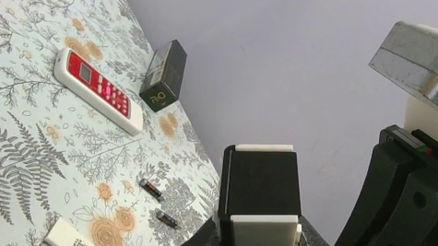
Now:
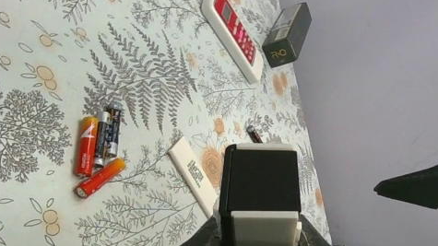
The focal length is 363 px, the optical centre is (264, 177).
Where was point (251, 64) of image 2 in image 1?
[127, 116]
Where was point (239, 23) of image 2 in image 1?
[103, 79]
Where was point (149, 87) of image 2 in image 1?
[4, 177]
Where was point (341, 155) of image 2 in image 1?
hidden
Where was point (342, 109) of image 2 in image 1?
[240, 132]
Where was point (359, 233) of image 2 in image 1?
out of view
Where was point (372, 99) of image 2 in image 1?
[264, 116]
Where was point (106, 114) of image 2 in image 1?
out of view
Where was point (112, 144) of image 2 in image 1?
out of view
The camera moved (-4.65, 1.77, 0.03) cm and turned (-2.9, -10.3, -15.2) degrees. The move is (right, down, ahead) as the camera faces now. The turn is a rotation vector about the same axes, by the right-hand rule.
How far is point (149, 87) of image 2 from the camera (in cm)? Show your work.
In image 1: (4, 177)
Lens distortion: too large to triangulate
Depth ≈ 33.0 cm
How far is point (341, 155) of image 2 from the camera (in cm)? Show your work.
In image 1: hidden, so can't triangulate
Depth ≈ 76.7 cm
